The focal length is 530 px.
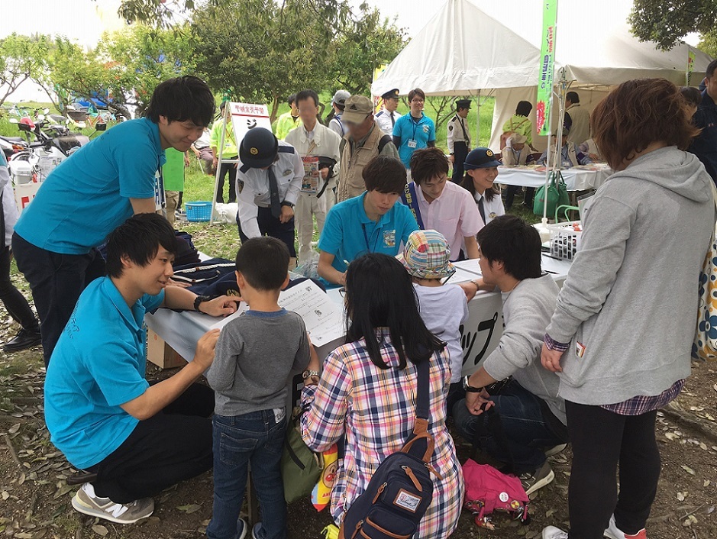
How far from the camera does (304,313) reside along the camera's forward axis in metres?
2.26

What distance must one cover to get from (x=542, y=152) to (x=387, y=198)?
776cm

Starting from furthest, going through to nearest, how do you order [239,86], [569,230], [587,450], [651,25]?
[239,86]
[651,25]
[569,230]
[587,450]

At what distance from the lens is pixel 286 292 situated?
238 cm

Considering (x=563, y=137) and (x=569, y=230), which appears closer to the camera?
(x=569, y=230)

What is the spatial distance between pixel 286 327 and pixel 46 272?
1381 mm

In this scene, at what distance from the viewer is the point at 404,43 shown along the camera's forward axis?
1531cm

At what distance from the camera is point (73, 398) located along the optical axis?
6.22 feet

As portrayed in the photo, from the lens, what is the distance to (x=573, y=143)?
30.9 ft

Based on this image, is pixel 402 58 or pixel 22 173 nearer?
pixel 22 173

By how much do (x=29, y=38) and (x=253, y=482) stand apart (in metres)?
22.4

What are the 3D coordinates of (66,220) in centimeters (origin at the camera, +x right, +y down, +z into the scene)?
(-132, -22, 238)

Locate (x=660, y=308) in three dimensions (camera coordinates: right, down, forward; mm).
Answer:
(867, 113, 1513)

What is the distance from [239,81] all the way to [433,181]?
378 inches

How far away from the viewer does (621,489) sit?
1.94 m

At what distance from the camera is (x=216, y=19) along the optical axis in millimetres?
4527

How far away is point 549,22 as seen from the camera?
6.06 metres

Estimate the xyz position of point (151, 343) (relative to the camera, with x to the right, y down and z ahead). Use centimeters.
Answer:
(-134, 48, 340)

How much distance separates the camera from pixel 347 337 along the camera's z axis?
5.40ft

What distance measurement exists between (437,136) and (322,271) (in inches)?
582

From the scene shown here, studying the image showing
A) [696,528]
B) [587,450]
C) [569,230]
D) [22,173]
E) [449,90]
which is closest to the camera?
[587,450]

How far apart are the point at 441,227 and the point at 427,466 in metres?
1.91

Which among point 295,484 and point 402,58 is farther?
point 402,58
